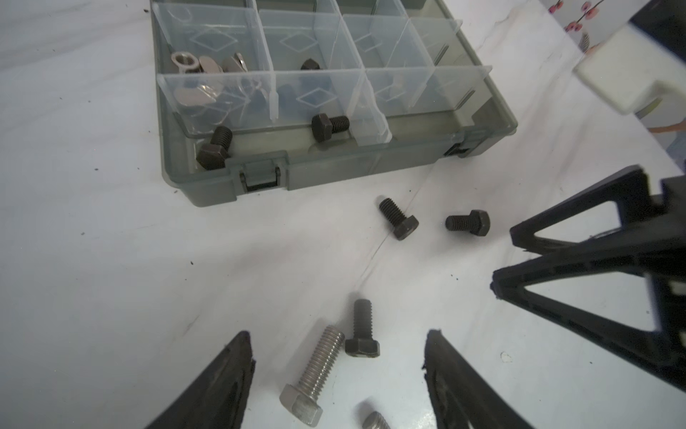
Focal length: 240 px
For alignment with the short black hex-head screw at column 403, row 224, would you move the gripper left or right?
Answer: Right
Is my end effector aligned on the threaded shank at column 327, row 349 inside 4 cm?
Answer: No
